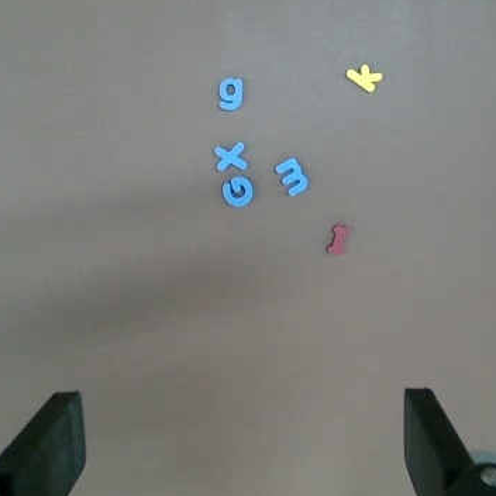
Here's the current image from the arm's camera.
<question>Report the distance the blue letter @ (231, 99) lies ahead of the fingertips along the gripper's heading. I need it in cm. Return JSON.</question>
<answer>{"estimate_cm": 41.7}</answer>
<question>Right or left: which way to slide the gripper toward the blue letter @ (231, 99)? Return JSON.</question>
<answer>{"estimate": "left"}</answer>
